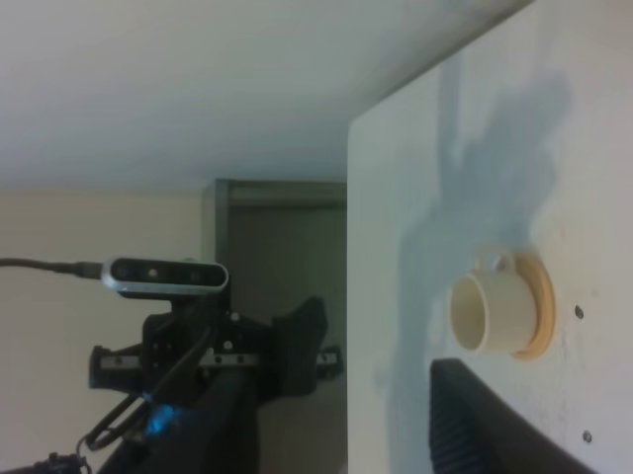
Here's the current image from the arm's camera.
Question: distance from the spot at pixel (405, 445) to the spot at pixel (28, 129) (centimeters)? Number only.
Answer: 58.2

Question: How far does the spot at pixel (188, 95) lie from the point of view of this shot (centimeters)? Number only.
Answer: 63.9

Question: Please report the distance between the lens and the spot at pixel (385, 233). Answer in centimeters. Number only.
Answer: 66.9

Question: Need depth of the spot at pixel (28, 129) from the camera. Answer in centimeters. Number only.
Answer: 75.2

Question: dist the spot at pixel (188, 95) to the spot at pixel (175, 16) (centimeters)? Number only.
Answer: 18.7

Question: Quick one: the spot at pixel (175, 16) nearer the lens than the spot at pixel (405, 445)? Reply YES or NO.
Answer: YES

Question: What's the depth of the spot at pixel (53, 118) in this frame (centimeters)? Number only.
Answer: 70.8

